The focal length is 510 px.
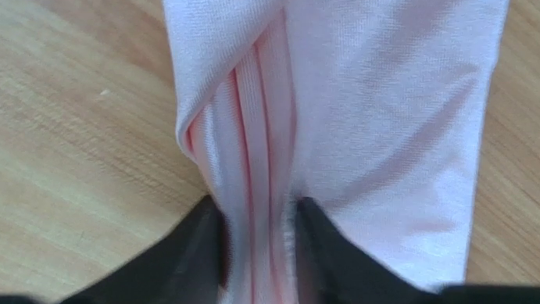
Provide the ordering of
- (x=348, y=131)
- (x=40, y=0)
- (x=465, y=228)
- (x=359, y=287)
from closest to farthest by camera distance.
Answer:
(x=359, y=287) < (x=40, y=0) < (x=348, y=131) < (x=465, y=228)

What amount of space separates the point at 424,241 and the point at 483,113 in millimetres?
44

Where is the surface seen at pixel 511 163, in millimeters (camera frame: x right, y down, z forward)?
(79, 4, 166)

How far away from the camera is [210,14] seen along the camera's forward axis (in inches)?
4.83

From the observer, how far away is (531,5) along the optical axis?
0.143m

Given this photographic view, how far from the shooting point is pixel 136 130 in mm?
138

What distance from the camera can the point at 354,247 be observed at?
104mm

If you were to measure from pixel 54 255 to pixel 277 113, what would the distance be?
80mm

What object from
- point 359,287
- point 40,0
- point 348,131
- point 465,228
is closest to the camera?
point 359,287

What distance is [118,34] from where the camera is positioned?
127 mm

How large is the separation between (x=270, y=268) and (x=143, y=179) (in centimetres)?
4.6

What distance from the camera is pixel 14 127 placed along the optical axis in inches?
5.18

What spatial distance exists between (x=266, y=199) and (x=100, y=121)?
5.1 centimetres

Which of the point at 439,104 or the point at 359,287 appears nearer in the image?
the point at 359,287

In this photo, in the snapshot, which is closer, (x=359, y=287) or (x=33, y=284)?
(x=359, y=287)

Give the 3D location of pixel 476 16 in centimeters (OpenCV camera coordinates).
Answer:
(5.6, -3.7, 13.8)

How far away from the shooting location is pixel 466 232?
168 mm

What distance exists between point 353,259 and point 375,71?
0.060 m

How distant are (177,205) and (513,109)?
0.351 ft

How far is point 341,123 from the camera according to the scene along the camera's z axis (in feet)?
0.458

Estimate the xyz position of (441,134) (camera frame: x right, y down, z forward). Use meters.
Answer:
(0.050, -0.005, 0.149)

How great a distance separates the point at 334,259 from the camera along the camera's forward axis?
0.096 m
